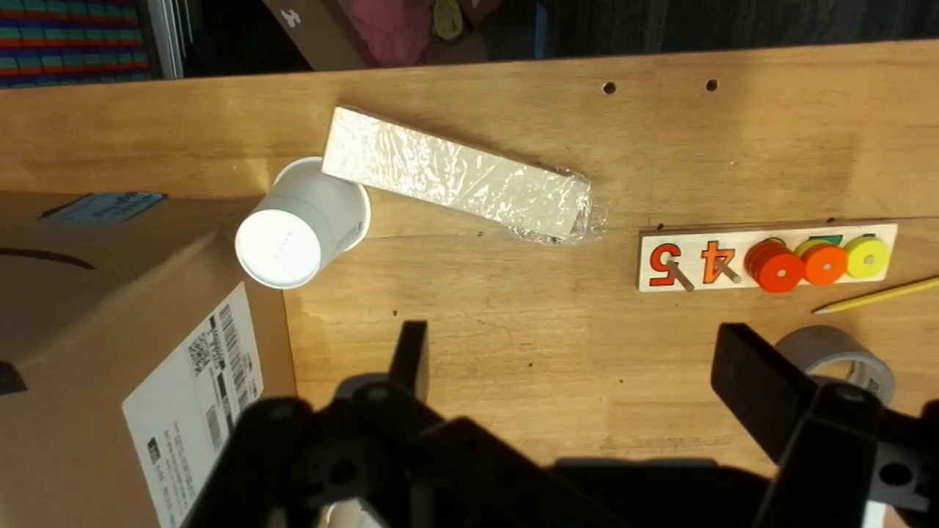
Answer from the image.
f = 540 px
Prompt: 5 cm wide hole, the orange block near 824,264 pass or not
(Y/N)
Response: Y

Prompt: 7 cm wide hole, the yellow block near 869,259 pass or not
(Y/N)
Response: Y

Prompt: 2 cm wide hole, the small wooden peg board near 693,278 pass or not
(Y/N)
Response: N

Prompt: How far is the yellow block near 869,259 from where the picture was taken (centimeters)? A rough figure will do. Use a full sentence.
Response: In camera coordinates, the yellow block near 869,259 has a depth of 47 cm.

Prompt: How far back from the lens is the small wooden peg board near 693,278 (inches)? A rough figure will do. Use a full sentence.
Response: Seen from the camera, the small wooden peg board near 693,278 lies at a depth of 19 in.

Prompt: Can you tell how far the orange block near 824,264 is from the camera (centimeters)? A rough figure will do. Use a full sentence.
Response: The orange block near 824,264 lies at roughly 46 cm from the camera.

